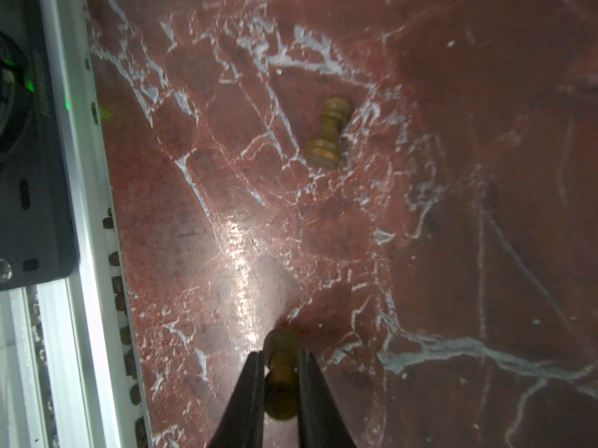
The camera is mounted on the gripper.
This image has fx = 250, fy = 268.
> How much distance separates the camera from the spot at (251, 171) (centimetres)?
12.0cm
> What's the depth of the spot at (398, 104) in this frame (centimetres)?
11.3cm
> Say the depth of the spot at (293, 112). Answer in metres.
0.118m
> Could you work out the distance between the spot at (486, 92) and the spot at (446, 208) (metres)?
0.047m
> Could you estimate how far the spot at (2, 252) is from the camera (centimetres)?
12.1cm
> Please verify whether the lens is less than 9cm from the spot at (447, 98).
no
